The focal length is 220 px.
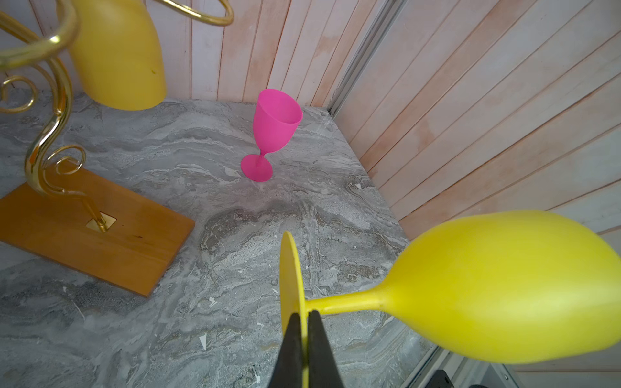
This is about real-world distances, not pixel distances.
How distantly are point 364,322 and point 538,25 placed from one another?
24.99 inches

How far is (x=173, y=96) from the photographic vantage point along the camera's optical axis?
0.530 metres

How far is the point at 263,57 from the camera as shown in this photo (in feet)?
1.855

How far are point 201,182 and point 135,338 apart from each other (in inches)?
9.91

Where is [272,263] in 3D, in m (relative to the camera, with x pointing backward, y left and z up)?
(-0.410, 0.059, -0.112)

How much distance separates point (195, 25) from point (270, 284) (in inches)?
19.98

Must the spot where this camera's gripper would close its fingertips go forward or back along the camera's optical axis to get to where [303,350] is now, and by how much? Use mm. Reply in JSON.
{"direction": "back", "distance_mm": 17}

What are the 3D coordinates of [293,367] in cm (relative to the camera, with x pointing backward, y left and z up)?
(-6.5, 0.3, -4.7)

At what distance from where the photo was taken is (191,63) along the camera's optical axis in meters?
0.496

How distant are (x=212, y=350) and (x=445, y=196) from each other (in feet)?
2.052

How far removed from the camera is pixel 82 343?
260 mm

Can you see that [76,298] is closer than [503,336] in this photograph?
No

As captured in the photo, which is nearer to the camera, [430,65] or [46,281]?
[46,281]

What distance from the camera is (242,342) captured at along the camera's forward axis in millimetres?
329

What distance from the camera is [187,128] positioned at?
482mm

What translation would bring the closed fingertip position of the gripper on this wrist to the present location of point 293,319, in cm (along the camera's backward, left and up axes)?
(0.6, 0.3, 0.6)

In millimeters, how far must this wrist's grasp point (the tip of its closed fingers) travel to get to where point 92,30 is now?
269

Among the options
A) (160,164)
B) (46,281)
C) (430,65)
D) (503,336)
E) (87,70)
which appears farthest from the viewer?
(430,65)

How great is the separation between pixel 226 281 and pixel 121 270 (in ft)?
0.464

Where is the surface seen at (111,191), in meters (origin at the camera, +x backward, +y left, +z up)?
(-0.338, 0.299, 0.013)

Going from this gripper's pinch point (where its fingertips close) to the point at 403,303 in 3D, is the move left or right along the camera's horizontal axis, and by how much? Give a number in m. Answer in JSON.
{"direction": "right", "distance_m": 0.047}

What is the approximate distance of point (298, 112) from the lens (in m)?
0.410

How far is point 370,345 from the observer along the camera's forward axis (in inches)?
16.24

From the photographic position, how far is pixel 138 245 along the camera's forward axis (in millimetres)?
318

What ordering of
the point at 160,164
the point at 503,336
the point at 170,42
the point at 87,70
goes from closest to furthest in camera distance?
the point at 503,336 → the point at 87,70 → the point at 160,164 → the point at 170,42

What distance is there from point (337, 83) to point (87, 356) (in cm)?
83.1

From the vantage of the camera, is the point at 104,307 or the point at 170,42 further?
the point at 170,42
